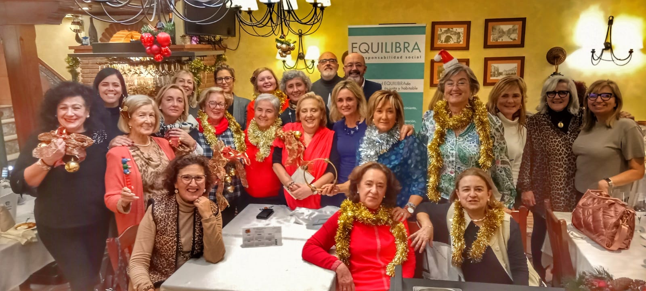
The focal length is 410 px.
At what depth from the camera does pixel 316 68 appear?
8.25 feet

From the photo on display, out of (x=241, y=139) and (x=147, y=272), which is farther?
(x=241, y=139)

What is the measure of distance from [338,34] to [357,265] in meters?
1.32

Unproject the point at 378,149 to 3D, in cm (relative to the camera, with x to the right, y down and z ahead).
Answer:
(29, 2, 210)

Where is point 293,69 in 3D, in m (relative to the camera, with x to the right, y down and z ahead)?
(-0.18, -0.47, 2.52)

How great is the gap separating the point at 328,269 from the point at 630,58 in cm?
183

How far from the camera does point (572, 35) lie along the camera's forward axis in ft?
6.98

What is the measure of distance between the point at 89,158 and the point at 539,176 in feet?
7.51

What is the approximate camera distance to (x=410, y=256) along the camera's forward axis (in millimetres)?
1990

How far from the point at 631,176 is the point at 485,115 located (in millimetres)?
826

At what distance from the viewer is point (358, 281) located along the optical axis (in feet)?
6.48

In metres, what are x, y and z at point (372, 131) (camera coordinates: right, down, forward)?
(0.26, -0.07, 2.12)

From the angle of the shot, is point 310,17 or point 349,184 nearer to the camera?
point 349,184

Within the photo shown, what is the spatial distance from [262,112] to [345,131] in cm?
51

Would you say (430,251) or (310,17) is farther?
(310,17)

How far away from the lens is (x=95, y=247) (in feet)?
6.55

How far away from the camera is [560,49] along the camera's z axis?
2137 mm

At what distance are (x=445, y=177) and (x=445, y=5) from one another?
980 millimetres

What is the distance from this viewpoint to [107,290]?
6.63 feet

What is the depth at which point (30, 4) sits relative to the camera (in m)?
1.79

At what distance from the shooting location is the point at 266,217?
2.29m
